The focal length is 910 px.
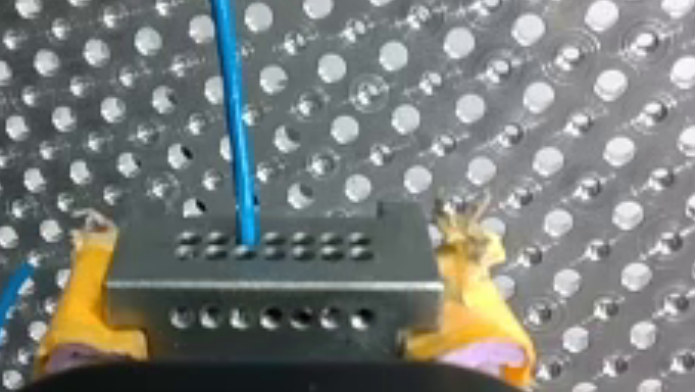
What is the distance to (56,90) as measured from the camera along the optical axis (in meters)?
0.317

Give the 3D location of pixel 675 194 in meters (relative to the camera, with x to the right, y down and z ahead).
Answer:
(0.096, 0.000, 0.282)

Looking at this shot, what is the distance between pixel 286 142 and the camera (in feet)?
1.005

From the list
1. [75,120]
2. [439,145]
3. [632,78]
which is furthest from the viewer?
[75,120]

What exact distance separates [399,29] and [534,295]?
9.6 centimetres

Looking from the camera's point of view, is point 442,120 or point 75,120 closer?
point 442,120

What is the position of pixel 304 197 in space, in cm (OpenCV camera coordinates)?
(-1.5, 0.1, 31.0)

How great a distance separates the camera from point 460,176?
0.295m

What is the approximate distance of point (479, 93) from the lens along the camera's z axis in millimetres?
285

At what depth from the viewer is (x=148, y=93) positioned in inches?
12.19

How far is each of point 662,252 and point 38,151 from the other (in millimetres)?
214

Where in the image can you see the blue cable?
[225,32]

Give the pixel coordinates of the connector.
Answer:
(270,274)

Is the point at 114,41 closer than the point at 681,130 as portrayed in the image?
No

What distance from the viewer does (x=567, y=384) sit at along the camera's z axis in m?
0.309

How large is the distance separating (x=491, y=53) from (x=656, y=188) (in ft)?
0.207

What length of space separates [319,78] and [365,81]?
1.5cm

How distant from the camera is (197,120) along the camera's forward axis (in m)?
0.312

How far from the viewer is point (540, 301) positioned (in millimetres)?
302
